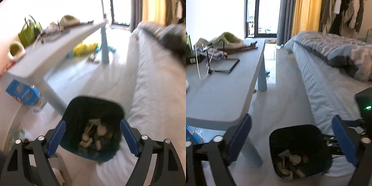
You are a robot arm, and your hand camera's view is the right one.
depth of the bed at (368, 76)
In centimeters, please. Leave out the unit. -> 44.5
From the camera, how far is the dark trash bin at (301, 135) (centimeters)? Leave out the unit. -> 52.3
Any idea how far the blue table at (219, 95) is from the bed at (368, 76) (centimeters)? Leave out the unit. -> 64.0
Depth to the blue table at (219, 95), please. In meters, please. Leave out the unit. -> 0.347
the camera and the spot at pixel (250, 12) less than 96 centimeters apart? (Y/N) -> N
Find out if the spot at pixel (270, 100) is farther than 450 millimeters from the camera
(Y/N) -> Y
